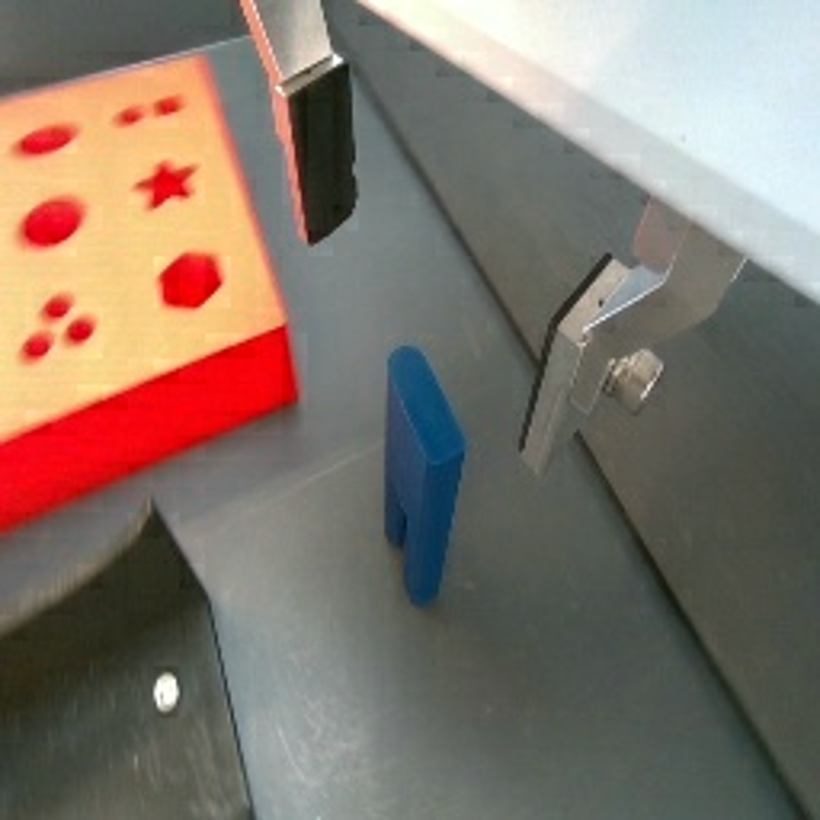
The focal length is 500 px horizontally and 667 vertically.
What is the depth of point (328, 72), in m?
0.129
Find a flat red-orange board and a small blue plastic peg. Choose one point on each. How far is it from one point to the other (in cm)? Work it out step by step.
Flat red-orange board: pixel (142, 385), depth ~ 24.0 cm
Small blue plastic peg: pixel (421, 469), depth ~ 17.2 cm
Gap in the image plane ~ 13.4 cm
Depth gap = 24.0 - 17.2 = 6.8 cm
Straight-line distance = sqrt(gap in the image plane**2 + depth gap**2) = sqrt(13.4**2 + 6.8**2) = 15.0 cm
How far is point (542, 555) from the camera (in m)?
0.258
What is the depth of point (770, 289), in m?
0.227
